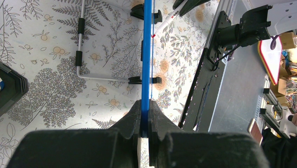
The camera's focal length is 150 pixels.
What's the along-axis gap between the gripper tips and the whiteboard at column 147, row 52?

Around 10 millimetres

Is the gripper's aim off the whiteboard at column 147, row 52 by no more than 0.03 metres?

No

